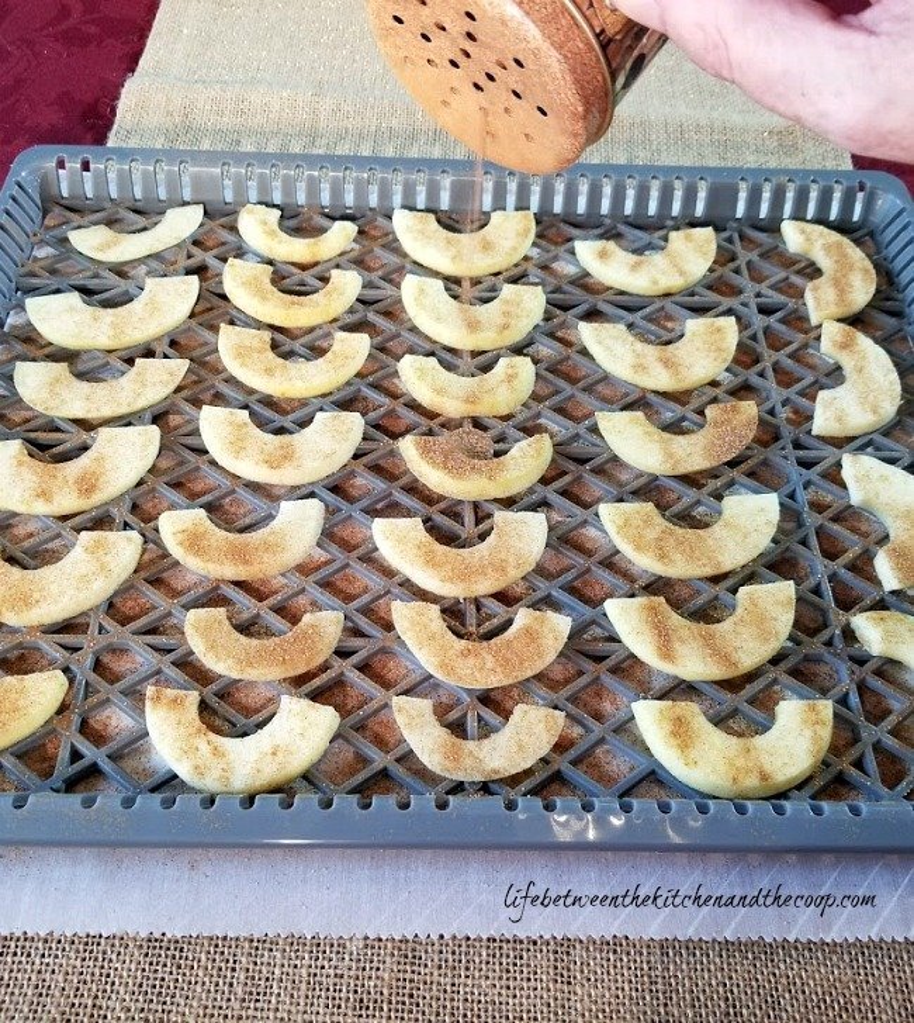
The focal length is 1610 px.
Camera distance of the cinnamon-dusted apple slice at (x=736, y=753) (inches)? Roughly is fine. Format: JSON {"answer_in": 22}
does the spot at pixel (x=522, y=657) sit closer to the lens than the spot at pixel (x=675, y=249) does
Format: JSON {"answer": true}
What depth would a depth sensor at the camera report for the spot at pixel (x=625, y=612) (inches)? Roughly is fine. Format: JSON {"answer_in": 24}
Depth estimate for the spot at pixel (x=61, y=441), please. I need it in inches. Roughly is fine. Format: JSON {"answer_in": 26}
distance the cinnamon-dusted apple slice at (x=736, y=753) and the spot at pixel (x=625, y=612)
I need it in inches. Roughly is fine. Format: JSON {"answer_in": 3}
Estimate the true distance between the spot at pixel (x=61, y=441) and the spot at pixel (x=522, y=657). I need it in inches. Roughly is fine. Format: JSON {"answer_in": 9}
